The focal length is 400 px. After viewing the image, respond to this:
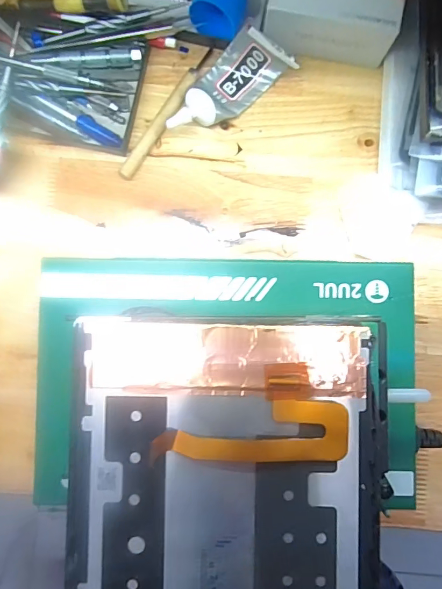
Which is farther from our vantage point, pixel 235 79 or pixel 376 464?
pixel 235 79

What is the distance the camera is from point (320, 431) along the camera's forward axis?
0.192 meters

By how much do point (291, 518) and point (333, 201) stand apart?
0.236 meters

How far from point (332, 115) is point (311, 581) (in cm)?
32.7

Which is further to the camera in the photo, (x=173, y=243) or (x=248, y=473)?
(x=173, y=243)

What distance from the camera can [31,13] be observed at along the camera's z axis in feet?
1.063

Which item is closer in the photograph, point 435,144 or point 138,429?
point 138,429

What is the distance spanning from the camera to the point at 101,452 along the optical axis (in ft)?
0.634

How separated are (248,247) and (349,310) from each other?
117 millimetres

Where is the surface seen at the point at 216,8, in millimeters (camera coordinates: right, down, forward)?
(-3, -220, 308)

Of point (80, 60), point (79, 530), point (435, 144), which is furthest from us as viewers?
point (80, 60)

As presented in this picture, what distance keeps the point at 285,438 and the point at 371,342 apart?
0.063 metres

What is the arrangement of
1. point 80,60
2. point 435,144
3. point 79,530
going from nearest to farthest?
point 79,530 < point 435,144 < point 80,60

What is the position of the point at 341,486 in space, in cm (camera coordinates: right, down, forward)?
(5.8, 9.3, 19.3)

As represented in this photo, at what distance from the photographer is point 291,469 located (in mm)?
194

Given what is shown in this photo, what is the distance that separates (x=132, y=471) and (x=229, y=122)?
275mm

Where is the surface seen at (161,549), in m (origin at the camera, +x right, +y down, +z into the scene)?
(-0.029, 0.122, 0.191)

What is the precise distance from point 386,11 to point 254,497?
0.335m

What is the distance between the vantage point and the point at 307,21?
0.985 feet

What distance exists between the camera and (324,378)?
19.4 centimetres

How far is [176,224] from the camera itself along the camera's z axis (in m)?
0.332

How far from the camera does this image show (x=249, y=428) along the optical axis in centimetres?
19.4

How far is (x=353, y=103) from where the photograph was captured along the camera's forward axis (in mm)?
337
